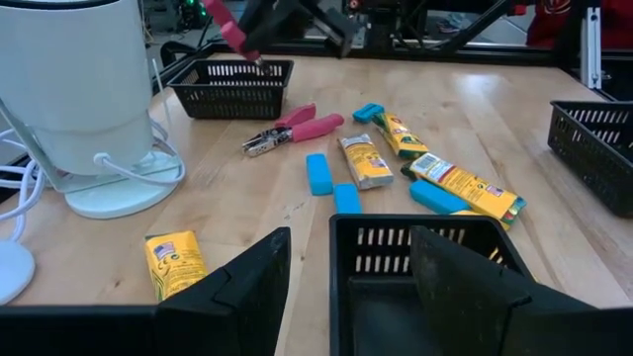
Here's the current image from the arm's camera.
How far left or right should I steer the arm to line up with the yellow crayon pack seen at (x=493, y=202), in cm? No need to be exact. Write numbers in words.
fifteen centimetres to the right
What is the separation between the fingertips and the black tray seen at (x=379, y=326), in cm? No need to be exact. Write numbers in words.
fourteen centimetres
How much do the fingers need to go left or right to get in line with the pliers seen at (x=298, y=129), in cm? No need to be exact. Write numbers in words.
four centimetres to the left
From the tips of the fingers, how far forward along the approach axis is the pliers seen at (x=298, y=129), in cm? No need to be exact. Write numbers in words.
thirty-one centimetres
